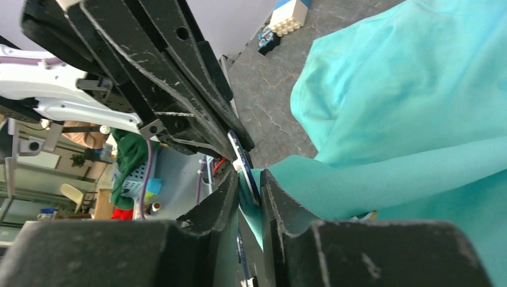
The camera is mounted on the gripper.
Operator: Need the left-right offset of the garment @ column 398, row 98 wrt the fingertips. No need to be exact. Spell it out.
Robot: one hundred forty-eight millimetres right
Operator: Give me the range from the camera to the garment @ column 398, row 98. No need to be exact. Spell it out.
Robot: two hundred fifty-seven millimetres
